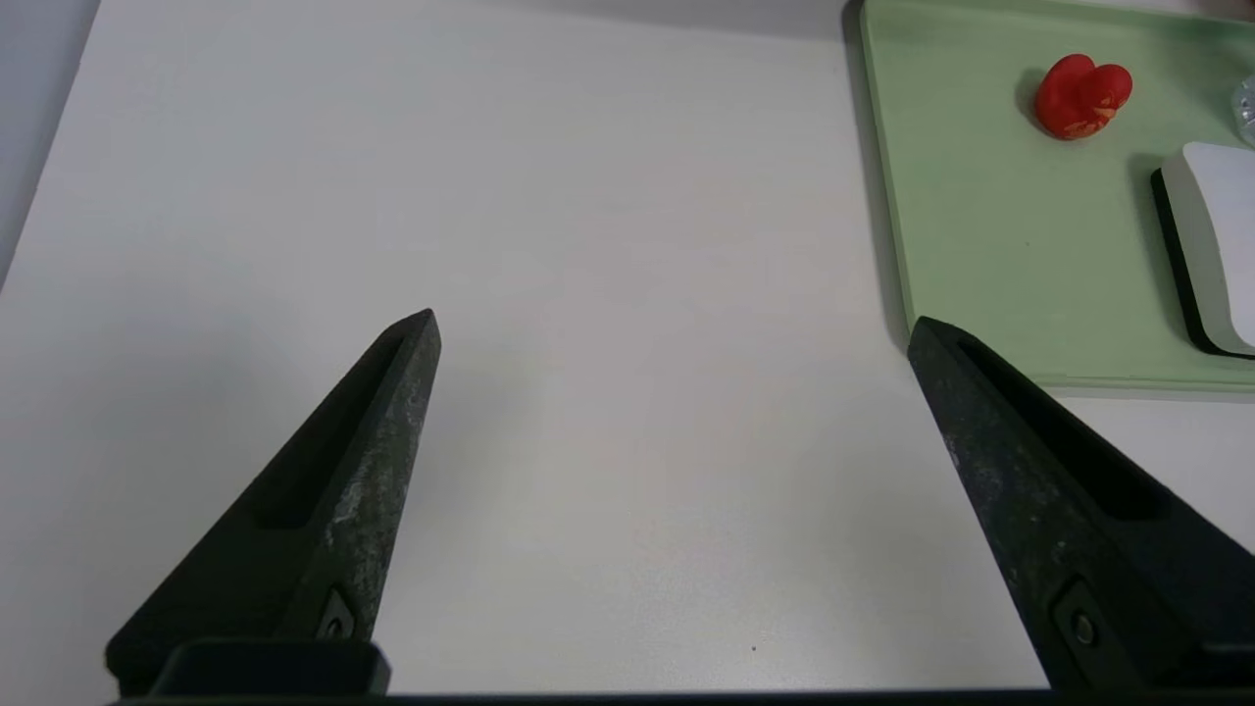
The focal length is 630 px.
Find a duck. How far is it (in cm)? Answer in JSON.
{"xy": [1080, 94], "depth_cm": 36.4}
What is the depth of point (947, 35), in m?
0.40
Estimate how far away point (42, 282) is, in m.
0.28
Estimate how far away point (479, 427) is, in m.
0.28
